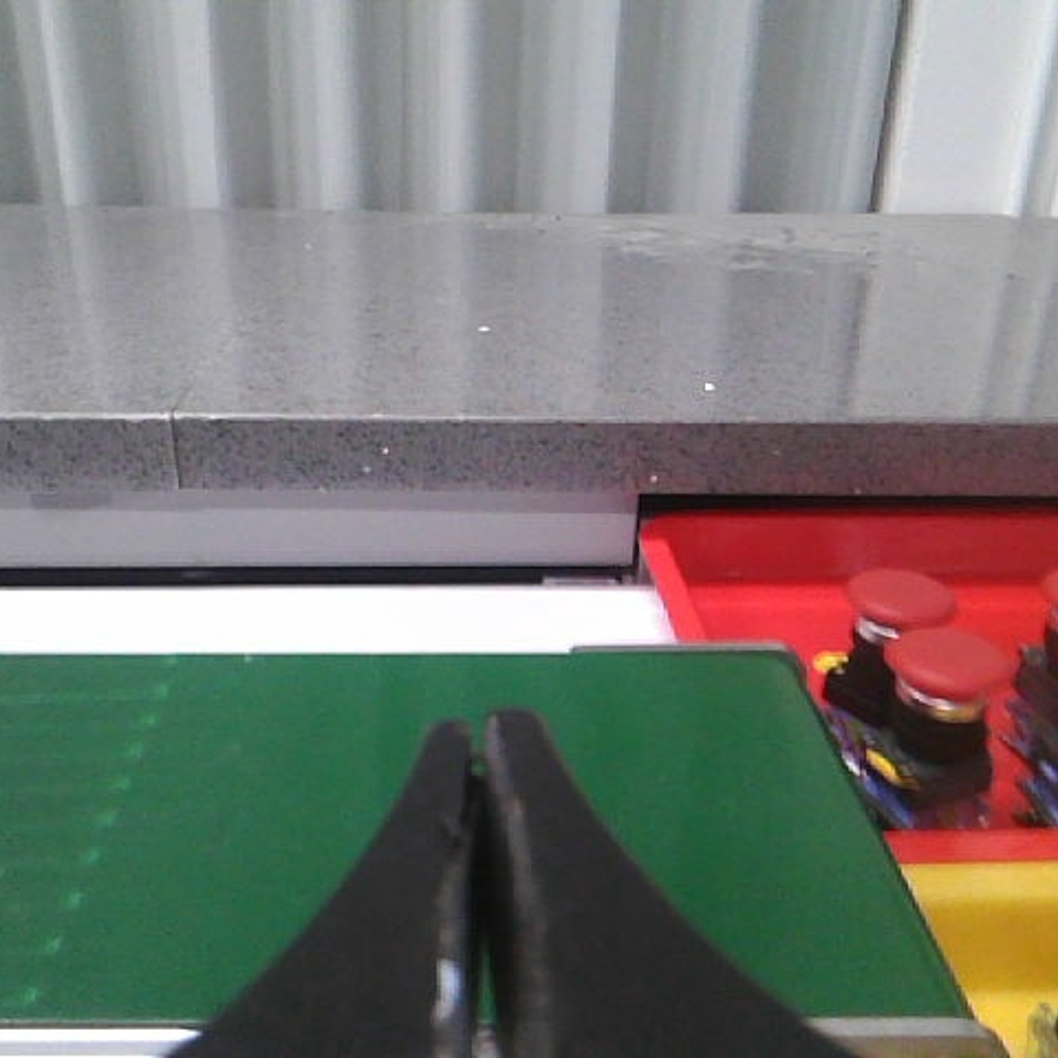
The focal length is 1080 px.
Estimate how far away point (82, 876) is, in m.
0.271
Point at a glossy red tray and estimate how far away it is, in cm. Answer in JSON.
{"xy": [739, 574], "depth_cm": 54.8}
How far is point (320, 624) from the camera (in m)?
0.514
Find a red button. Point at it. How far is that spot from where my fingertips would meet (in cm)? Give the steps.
Where the fingertips would meet: at (499, 801), depth ~ 11.7 cm
Red button: at (902, 600), depth ~ 38.7 cm
Ahead = object depth - fingertip depth = 38.7 - 11.7 = 27.0 cm
Right of the fingertips ~ 15.0 cm
Down from the fingertips ~ 0.3 cm
Distance = sqrt(ahead**2 + right**2 + down**2) = sqrt(27.0**2 + 15.0**2 + 0.3**2) = 30.9 cm
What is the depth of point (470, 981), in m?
0.070
